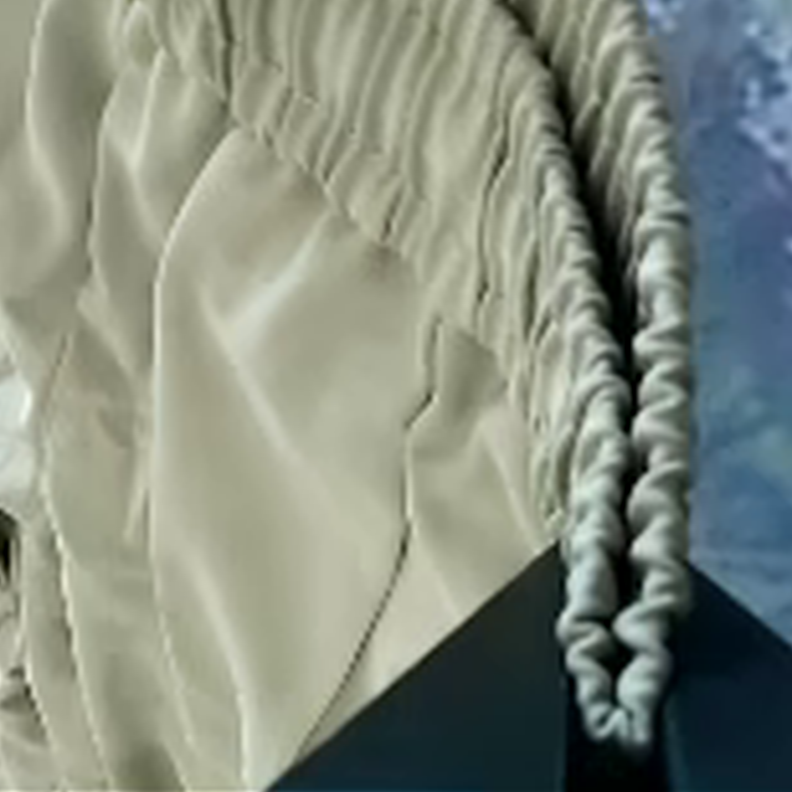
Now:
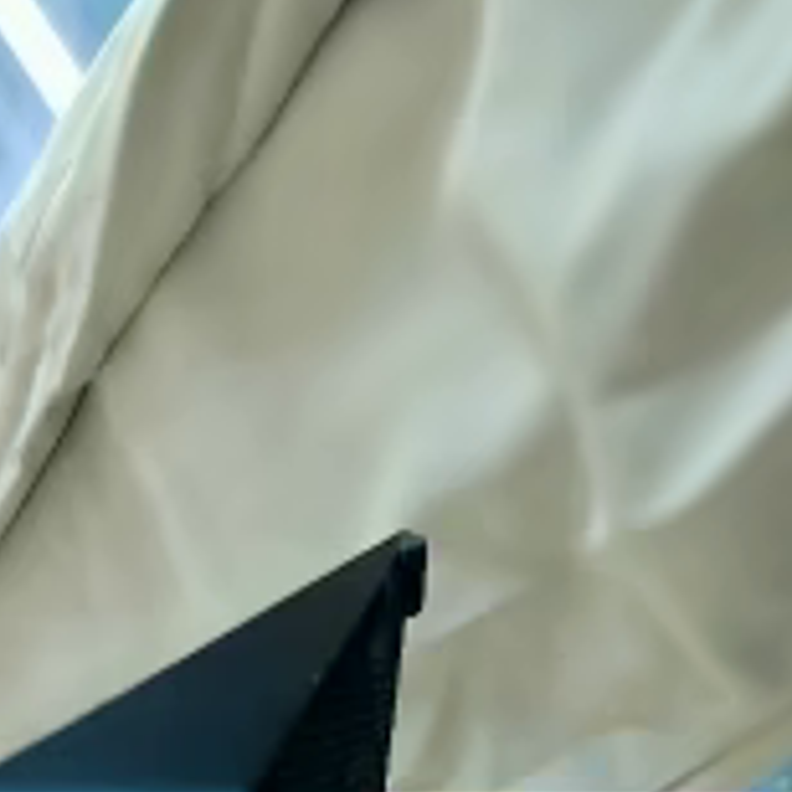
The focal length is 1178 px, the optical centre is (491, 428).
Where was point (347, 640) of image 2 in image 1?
on the gripper
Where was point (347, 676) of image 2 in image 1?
on the gripper
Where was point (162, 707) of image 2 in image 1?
on the gripper
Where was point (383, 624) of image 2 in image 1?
on the gripper
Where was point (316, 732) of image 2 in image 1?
on the gripper
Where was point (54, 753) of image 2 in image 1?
on the gripper
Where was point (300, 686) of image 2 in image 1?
on the gripper
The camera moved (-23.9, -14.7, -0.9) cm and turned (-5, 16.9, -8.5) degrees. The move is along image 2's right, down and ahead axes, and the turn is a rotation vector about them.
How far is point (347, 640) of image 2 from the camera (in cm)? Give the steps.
In image 1: it moves with the camera, so can't triangulate
Estimated depth: about 13.2 cm
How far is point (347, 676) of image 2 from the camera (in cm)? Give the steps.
In image 1: it moves with the camera, so can't triangulate
Estimated depth: about 13.3 cm
